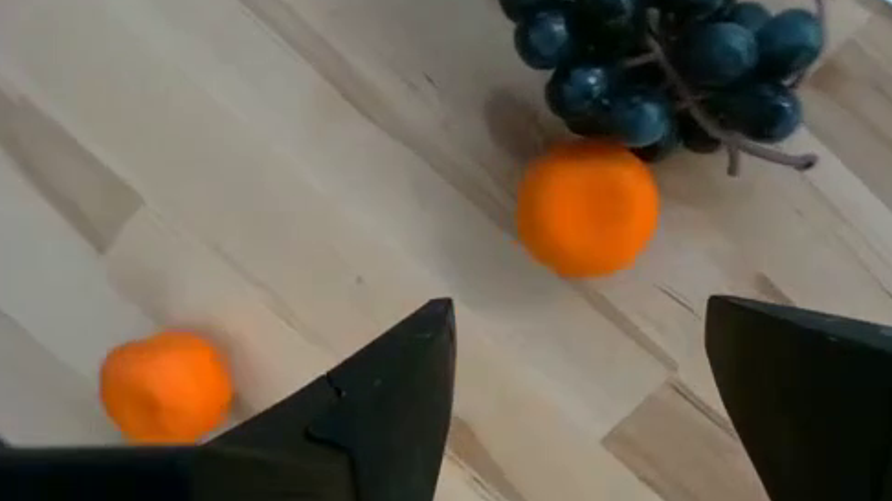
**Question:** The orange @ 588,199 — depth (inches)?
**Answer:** 6.7

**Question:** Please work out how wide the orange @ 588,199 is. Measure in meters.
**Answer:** 0.041

